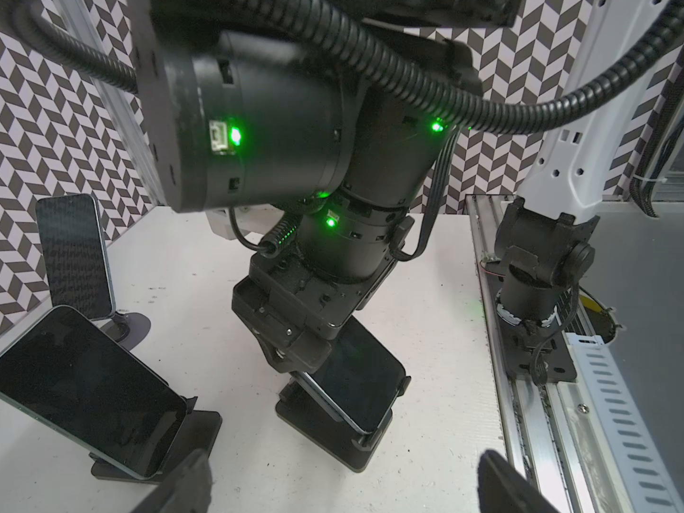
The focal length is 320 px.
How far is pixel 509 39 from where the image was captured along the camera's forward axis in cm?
52.9

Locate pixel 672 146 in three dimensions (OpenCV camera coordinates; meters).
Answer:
(0.523, -0.165, 0.529)

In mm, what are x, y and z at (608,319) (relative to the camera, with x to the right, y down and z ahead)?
(337, 75, 406)

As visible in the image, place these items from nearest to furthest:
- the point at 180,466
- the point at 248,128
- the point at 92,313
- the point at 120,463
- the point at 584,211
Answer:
the point at 180,466
the point at 248,128
the point at 120,463
the point at 584,211
the point at 92,313

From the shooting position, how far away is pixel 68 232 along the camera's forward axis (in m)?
0.39

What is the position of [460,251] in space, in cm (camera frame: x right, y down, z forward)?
(19.7, -0.6, 53.5)

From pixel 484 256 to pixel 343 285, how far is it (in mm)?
373

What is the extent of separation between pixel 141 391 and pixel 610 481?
1.399 ft

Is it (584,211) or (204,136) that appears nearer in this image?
(204,136)

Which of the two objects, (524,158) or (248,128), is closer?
(248,128)

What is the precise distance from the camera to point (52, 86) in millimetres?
573

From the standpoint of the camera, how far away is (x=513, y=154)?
624mm

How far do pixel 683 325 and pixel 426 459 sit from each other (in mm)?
366

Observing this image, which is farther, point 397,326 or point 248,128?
point 397,326

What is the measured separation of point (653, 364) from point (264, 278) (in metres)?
0.44

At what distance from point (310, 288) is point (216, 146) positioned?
0.337ft

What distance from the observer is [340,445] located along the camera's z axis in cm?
30.2

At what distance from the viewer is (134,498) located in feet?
0.93

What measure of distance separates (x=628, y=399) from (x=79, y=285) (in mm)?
641

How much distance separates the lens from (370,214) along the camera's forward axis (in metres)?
0.16

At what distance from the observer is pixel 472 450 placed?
29.9 cm

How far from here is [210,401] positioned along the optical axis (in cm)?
35.7

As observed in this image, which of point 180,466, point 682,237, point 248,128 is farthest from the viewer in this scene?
point 682,237
